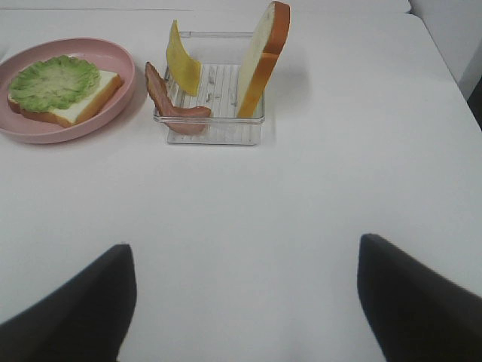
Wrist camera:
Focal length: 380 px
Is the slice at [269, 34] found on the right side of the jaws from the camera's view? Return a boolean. true
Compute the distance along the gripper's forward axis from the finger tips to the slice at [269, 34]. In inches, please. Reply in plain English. Along where the gripper points, the separation between its tips and the slice at [269, 34] is 13.5 inches.
